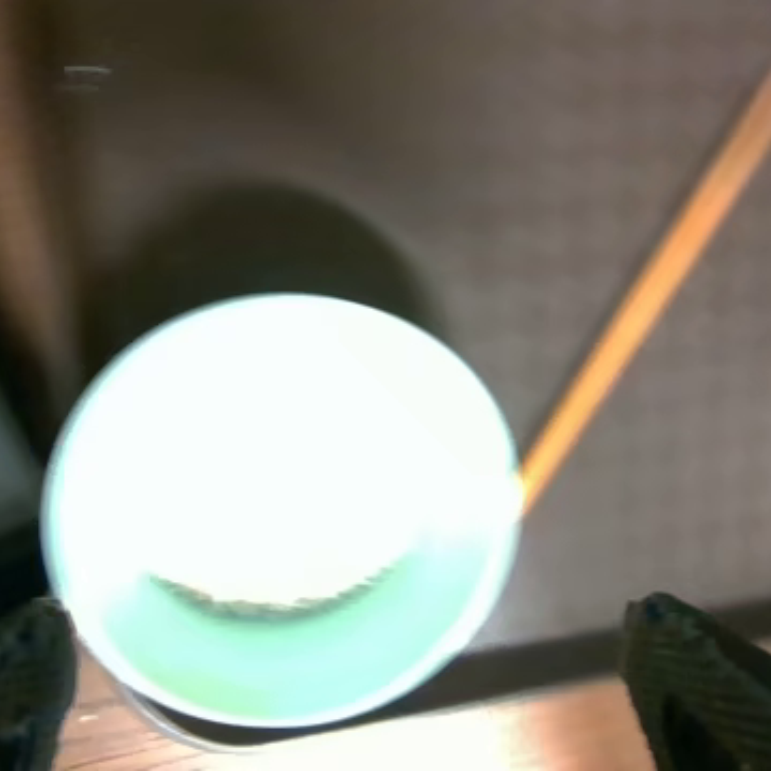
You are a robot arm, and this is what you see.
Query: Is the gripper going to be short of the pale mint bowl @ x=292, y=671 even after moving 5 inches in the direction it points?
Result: No
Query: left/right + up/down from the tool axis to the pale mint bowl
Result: Left 1 inch, down 4 inches
